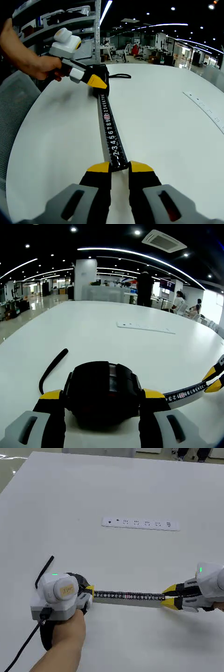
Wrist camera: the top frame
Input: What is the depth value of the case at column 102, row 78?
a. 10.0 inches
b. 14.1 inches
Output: a.
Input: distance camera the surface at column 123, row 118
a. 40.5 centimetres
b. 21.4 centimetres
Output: b.
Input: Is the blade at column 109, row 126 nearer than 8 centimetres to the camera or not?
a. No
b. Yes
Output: a.
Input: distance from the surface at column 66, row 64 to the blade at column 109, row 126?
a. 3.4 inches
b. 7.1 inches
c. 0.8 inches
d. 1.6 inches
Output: b.
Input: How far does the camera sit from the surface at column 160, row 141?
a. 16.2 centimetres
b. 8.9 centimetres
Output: a.
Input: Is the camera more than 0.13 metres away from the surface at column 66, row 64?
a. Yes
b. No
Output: a.
